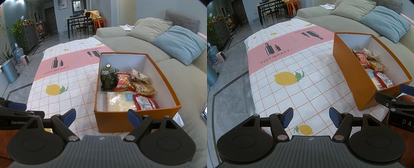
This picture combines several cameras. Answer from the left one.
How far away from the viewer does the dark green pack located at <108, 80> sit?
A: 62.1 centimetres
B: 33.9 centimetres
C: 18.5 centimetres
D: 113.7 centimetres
B

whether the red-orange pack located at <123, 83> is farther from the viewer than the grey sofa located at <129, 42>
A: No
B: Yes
A

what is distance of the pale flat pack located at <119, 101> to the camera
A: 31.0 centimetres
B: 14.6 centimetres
A

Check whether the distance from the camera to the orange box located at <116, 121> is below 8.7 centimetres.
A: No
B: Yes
A

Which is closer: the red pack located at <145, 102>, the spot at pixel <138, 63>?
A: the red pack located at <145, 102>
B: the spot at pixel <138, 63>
A

